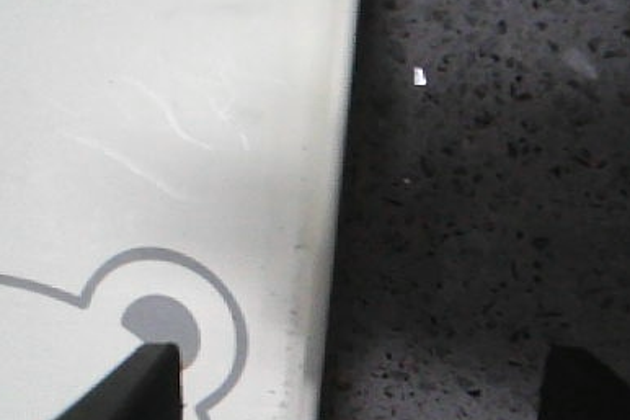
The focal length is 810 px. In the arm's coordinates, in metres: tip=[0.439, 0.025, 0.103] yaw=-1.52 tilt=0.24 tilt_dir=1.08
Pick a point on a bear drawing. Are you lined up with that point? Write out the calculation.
Bear drawing: pixel (39, 375)
Going straight down, the gripper lands at: (401, 318)
Gap right in the image: about -0.079 m
Gap up in the image: about -0.021 m
Image right, in the arm's axes = (cos(yaw), sin(yaw)) = (cos(-1.52), sin(-1.52)) = (0.051, -0.999)
Image up, in the arm's axes = (-sin(yaw), cos(yaw)) = (0.999, 0.051)
Move = gap right * image right + gap up * image up = -0.079 * (0.051, -0.999) + (-0.021) * (0.999, 0.051) = (-0.025, 0.078) m
New position = tip + move = (0.439, 0.025) + (-0.025, 0.078) = (0.414, 0.103) m
Length of the move = sqrt((-0.025)^2 + 0.078^2) = 0.082 m
Lined up (within 0.02 m)? 0.082 >= 0.02, so no
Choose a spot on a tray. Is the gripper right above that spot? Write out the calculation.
Tray: pixel (88, 33)
Going straight down, the gripper lands at: (401, 318)
Gap right in the image: about -0.064 m
Gap up in the image: about 0.051 m
Image right, in the arm's axes = (cos(yaw), sin(yaw)) = (cos(-1.52), sin(-1.52)) = (0.051, -0.999)
Image up, in the arm's axes = (-sin(yaw), cos(yaw)) = (0.999, 0.051)
Move = gap right * image right + gap up * image up = -0.064 * (0.051, -0.999) + 0.051 * (0.999, 0.051) = (0.048, 0.067) m
New position = tip + move = (0.439, 0.025) + (0.048, 0.067) = (0.487, 0.092) m
Length of the move = sqrt(0.048^2 + 0.067^2) = 0.082 m
Lined up (within 0.02 m)? 0.082 >= 0.02, so no
